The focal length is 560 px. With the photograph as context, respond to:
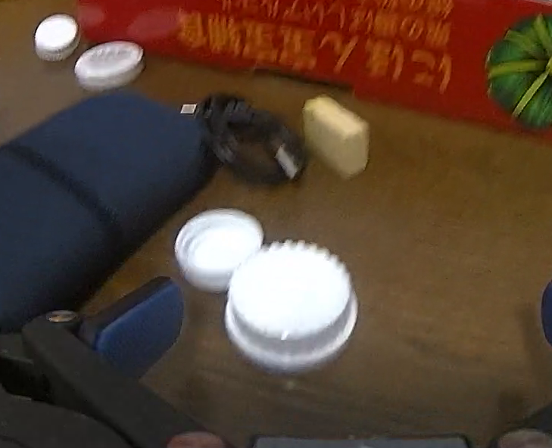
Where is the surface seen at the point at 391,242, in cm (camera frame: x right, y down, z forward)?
(4.1, 0.7, 20.1)

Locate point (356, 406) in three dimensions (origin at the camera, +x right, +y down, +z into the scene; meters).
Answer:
(0.021, 0.052, 0.154)

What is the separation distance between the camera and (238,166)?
220mm

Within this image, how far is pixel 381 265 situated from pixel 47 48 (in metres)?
0.255

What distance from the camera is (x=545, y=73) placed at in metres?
0.219

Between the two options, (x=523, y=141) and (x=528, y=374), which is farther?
(x=523, y=141)

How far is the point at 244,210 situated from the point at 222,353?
65mm

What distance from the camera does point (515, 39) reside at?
0.216 metres

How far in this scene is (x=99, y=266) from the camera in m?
0.183

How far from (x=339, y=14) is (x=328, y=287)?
0.142 meters

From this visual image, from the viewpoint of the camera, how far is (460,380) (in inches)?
6.18

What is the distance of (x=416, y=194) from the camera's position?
221mm

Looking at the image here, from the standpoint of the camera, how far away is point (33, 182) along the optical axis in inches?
7.24

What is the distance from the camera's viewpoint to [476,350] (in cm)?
16.4

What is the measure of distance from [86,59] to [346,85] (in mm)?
153

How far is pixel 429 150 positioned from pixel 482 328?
3.84 inches

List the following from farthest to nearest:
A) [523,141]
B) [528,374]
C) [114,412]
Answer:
[523,141], [528,374], [114,412]

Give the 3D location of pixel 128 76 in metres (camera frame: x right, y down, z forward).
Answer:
(-0.084, -0.079, 0.299)

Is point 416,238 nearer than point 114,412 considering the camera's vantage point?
No

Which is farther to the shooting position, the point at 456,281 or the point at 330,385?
the point at 456,281

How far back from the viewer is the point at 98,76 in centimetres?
29.4

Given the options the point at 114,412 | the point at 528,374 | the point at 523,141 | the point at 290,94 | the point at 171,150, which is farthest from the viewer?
the point at 290,94

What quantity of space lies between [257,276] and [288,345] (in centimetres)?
2.4
